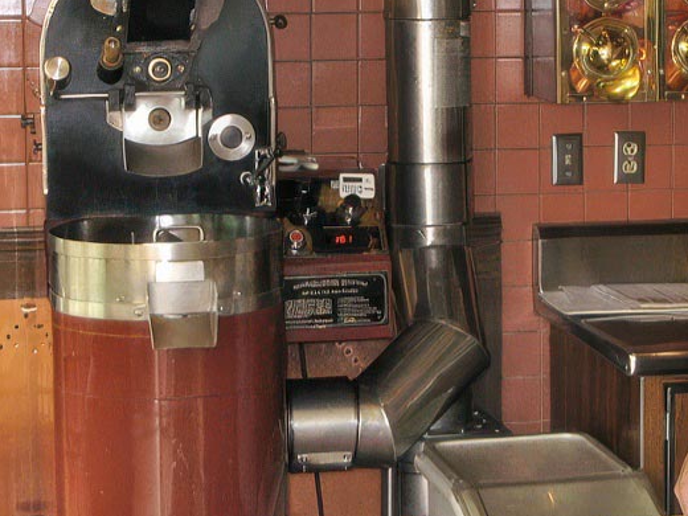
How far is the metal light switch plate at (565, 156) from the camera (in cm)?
412.1
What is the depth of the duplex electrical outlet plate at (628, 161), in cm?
414.8
